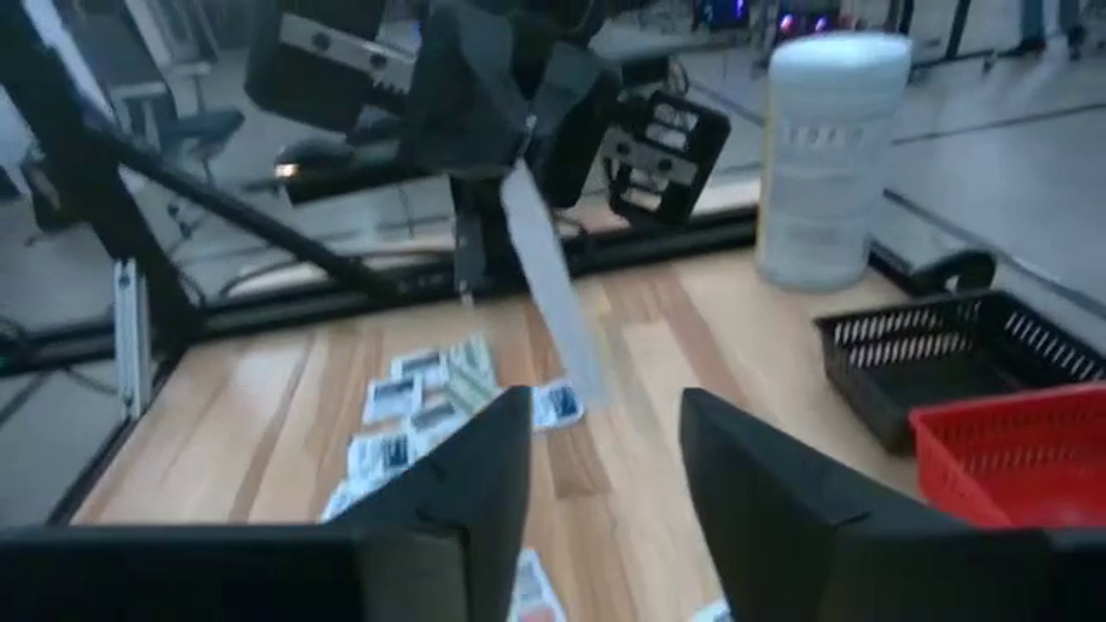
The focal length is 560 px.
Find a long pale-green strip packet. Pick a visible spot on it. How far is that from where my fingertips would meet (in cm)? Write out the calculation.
Where the fingertips would meet: pixel (611, 412), depth ≈ 10.9 cm
Long pale-green strip packet: pixel (552, 284), depth ≈ 17.6 cm
Ahead = object depth - fingertip depth = 17.6 - 10.9 = 6.7 cm
Right of the fingertips ≈ -1.2 cm
Down from the fingertips ≈ -2.8 cm
Distance = sqrt(ahead^2 + right^2 + down^2) = sqrt(6.7^2 + (-1.2)^2 + (-2.8)^2) = 7.4 cm
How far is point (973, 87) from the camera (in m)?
3.614
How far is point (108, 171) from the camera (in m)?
0.502
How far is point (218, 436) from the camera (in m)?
0.484
